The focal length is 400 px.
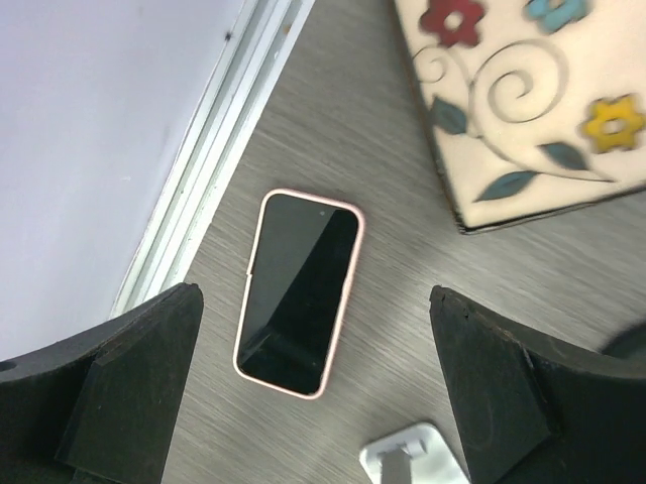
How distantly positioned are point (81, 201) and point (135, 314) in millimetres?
211

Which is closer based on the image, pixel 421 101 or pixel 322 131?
pixel 421 101

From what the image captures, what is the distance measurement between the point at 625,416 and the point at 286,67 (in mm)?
272

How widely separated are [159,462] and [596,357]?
0.115 metres

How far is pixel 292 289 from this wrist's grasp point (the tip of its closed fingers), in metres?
0.140

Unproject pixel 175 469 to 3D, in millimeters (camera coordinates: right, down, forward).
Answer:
(-133, 202, 351)

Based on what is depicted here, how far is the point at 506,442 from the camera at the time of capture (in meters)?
0.090

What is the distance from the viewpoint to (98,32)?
21.6 centimetres

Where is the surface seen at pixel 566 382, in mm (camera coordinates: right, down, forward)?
(42, 24, 68)

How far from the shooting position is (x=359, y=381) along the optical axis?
299 mm

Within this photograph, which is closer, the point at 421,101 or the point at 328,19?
the point at 421,101

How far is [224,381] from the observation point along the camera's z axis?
1.067 ft

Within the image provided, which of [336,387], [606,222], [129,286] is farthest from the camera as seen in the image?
[129,286]

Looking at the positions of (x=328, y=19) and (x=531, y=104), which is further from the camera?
(x=328, y=19)

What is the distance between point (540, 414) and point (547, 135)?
8.21 inches

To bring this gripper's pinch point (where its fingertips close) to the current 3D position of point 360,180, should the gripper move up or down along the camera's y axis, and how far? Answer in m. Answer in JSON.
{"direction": "up", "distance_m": 0.062}

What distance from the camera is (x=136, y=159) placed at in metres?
0.306

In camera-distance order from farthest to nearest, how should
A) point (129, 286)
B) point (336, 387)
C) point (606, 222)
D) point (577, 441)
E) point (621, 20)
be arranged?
point (129, 286), point (336, 387), point (606, 222), point (621, 20), point (577, 441)

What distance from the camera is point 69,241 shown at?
0.286 m

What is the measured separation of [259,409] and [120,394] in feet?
0.832

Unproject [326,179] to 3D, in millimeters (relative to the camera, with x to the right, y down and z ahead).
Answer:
(2, -45, 280)

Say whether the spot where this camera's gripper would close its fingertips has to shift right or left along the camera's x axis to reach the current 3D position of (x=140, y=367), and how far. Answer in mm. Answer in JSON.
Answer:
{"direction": "left", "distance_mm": 43}

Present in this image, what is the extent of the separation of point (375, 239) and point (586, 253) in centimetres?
13.5

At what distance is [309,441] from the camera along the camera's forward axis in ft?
1.039

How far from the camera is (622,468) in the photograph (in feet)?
0.197

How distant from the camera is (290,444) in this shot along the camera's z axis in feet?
1.054

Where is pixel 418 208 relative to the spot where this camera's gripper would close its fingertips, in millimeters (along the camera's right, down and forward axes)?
(68, -43, 120)
